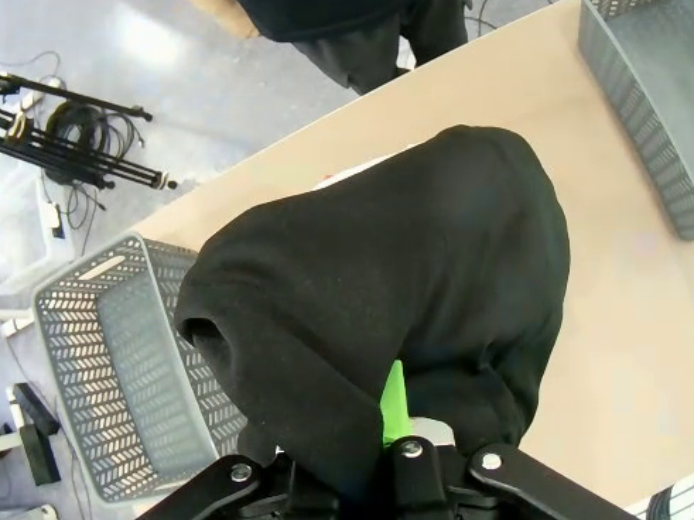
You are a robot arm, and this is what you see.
(1) Which has the lower depth value, pixel (110, 132) or pixel (590, 209)?
Solution: Pixel (590, 209)
(2) How far from the camera would you say pixel (667, 293) is? I need it in feet.
Solution: About 1.6 feet
(3) Tell me how far into the scene pixel (93, 146) sits, measured from the camera. I need it in feet.
Solution: About 6.1 feet
(4) Depth to pixel (187, 4), please. I need it in feet.
Solution: About 5.8 feet
(5) What's the depth of pixel (201, 149) in this frame? I need it in feet.
Solution: About 5.6 feet
(6) Measure pixel (201, 149) to pixel (667, 293), straight line. I need it in feet.
Solution: About 5.1 feet
